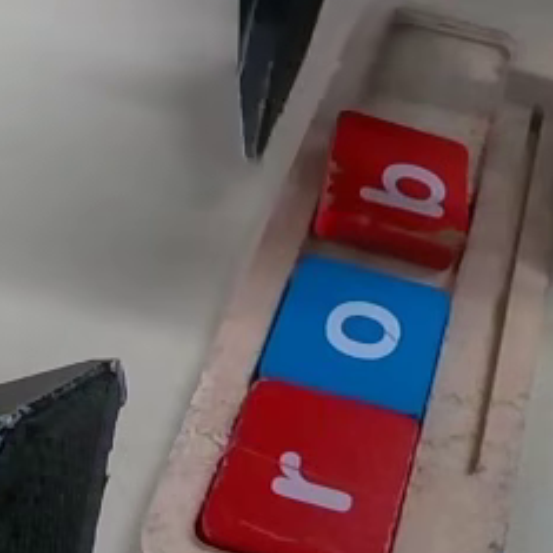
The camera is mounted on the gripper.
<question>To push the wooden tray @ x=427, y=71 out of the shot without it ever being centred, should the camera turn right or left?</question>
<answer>left</answer>
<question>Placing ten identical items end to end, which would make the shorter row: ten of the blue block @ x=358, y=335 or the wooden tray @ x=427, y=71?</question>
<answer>the blue block</answer>
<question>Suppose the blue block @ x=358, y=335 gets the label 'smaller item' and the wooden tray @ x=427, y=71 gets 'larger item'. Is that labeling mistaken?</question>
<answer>no</answer>
